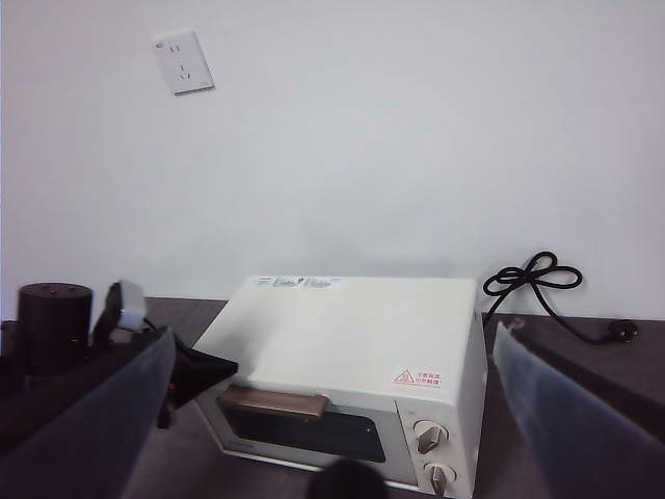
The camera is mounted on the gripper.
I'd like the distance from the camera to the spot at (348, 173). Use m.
0.792 m

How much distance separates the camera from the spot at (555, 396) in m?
0.104 m

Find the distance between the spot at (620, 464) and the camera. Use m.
0.085 m

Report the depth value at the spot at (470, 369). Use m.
0.552 m

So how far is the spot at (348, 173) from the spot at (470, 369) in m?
0.387 m

